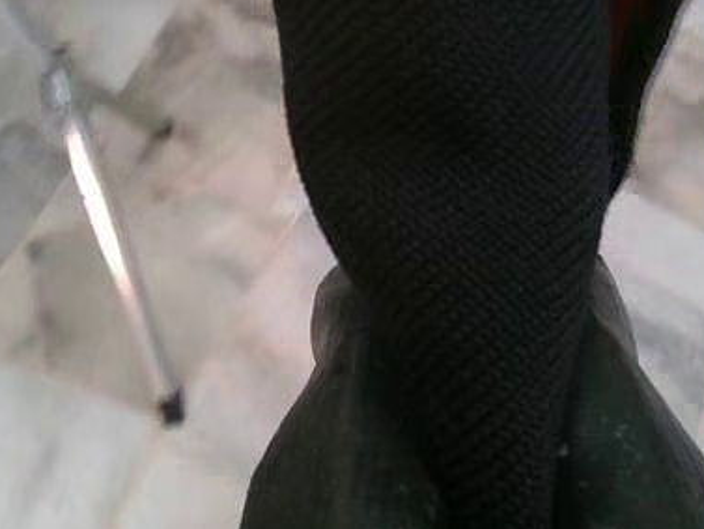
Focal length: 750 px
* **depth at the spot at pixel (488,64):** 5.6 centimeters
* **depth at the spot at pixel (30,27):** 67.2 centimeters
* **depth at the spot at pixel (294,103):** 6.2 centimeters
